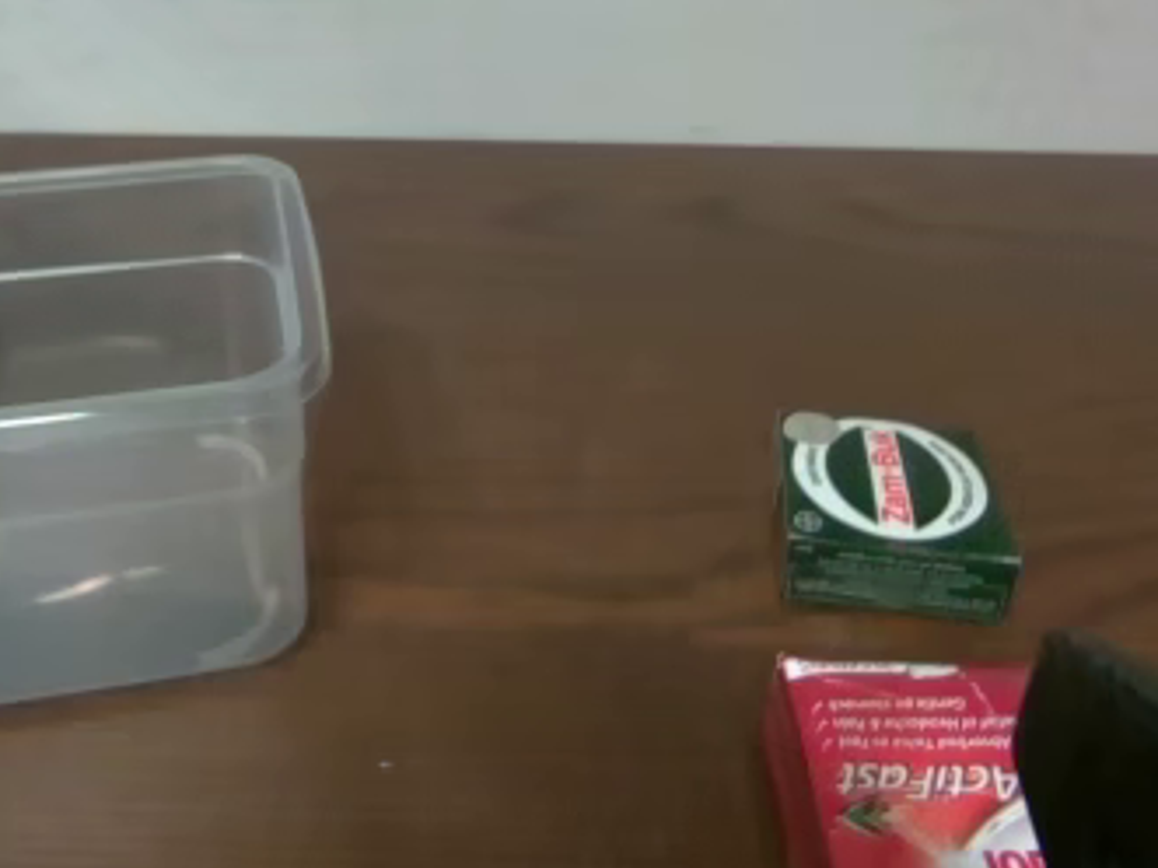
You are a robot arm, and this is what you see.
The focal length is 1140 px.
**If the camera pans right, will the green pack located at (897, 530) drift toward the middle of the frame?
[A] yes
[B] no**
A

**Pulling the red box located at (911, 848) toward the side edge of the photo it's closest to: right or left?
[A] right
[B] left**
A

